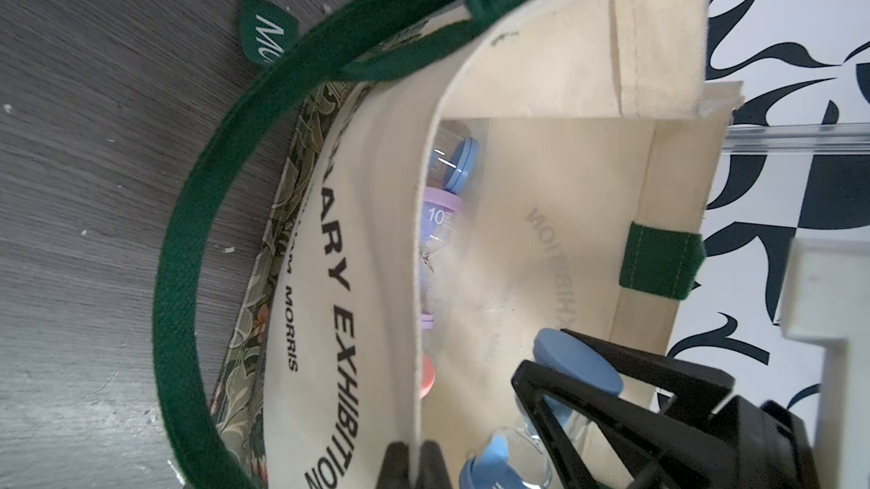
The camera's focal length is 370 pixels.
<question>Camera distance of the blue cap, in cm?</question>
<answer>The blue cap lies at roughly 17.5 centimeters from the camera.</answer>
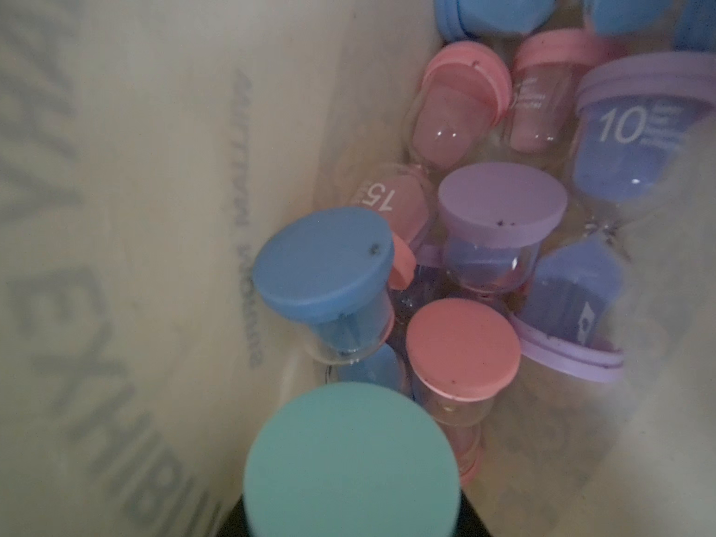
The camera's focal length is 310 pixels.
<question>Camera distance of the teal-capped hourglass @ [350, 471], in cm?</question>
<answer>The teal-capped hourglass @ [350, 471] lies at roughly 6.4 centimeters from the camera.</answer>
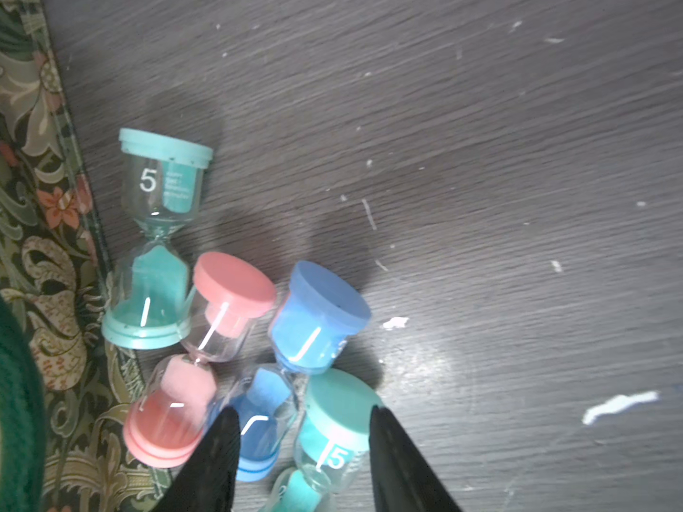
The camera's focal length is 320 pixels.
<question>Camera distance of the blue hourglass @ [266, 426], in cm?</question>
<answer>The blue hourglass @ [266, 426] lies at roughly 16.7 centimeters from the camera.</answer>
